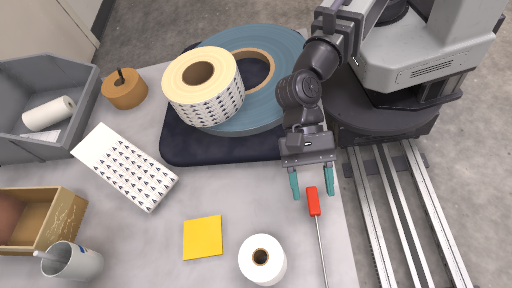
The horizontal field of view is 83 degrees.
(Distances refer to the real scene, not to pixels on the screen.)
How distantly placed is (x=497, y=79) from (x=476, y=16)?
2.617 feet

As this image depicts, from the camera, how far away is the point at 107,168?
2.313 feet

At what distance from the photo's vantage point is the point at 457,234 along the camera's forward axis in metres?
0.92

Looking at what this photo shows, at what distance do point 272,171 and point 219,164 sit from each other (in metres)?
0.13

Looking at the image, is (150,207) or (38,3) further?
(38,3)

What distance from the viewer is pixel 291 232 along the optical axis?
1.952 feet

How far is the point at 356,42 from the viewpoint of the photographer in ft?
1.89

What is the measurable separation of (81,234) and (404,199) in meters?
0.97

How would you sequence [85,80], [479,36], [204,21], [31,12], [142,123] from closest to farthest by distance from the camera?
[479,36], [142,123], [85,80], [31,12], [204,21]

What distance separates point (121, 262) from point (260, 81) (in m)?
0.55

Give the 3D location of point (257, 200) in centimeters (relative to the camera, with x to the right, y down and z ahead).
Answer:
(0.3, 12.6, 64.6)

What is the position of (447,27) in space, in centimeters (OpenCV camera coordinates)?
(41.0, -24.9, 61.9)

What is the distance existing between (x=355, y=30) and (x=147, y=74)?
678mm

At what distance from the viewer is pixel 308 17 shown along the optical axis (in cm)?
163.0

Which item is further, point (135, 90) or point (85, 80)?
point (85, 80)

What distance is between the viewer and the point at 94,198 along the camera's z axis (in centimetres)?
73.6

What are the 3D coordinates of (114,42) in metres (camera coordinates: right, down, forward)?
(-0.922, -0.661, 1.886)

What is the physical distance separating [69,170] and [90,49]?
1.32m

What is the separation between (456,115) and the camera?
3.736 ft

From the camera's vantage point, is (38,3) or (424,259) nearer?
(424,259)

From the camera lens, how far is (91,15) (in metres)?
1.88

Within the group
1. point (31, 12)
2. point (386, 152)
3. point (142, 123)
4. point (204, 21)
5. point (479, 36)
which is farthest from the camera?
point (204, 21)

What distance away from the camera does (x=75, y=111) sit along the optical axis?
81.6cm
